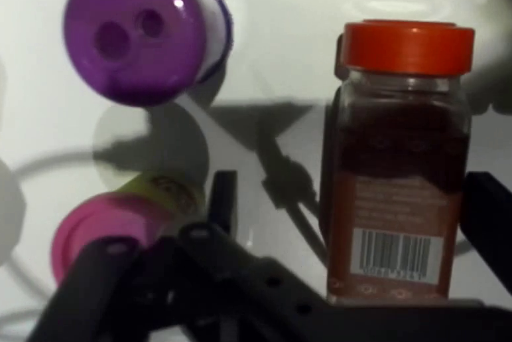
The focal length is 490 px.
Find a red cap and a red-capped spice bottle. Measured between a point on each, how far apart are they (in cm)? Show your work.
Red cap: at (387, 45), depth ≈ 14.5 cm
Red-capped spice bottle: at (405, 113), depth ≈ 14.7 cm
Gap in the image plane ≈ 2.1 cm
Depth gap = 14.7 - 14.5 = 0.2 cm
Distance = √(gap in the image plane² + depth gap²) = √(2.1² + 0.2²) = 2.1 cm
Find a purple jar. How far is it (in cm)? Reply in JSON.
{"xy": [148, 24], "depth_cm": 14.5}
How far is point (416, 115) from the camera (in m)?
0.146
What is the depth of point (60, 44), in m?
0.208
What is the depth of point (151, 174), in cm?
20.7
